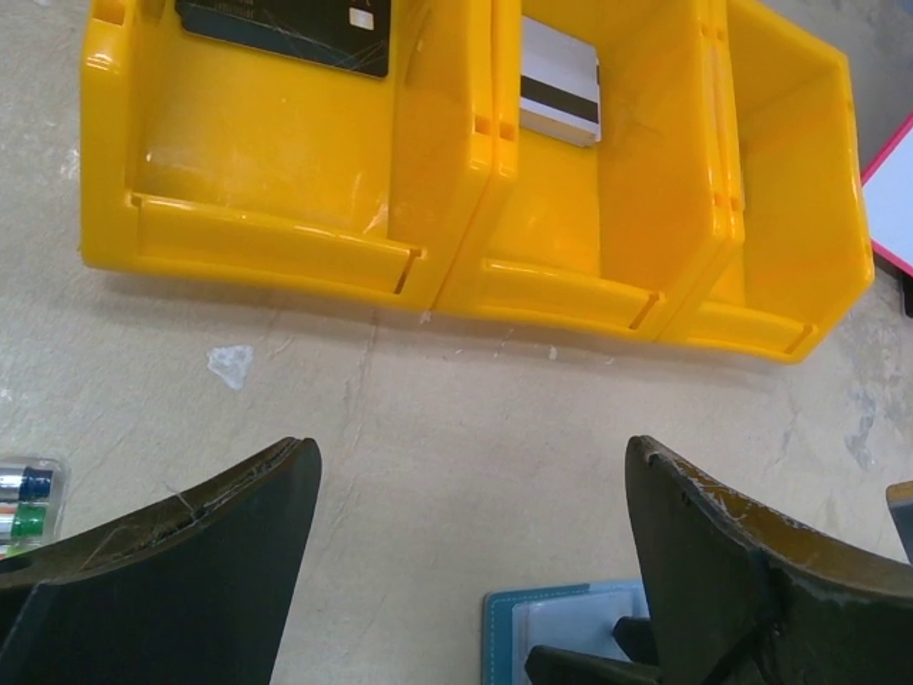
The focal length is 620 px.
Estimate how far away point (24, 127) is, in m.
0.211
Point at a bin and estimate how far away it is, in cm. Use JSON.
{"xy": [274, 244], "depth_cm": 20.9}
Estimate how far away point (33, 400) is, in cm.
20.0
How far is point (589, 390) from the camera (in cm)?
31.9
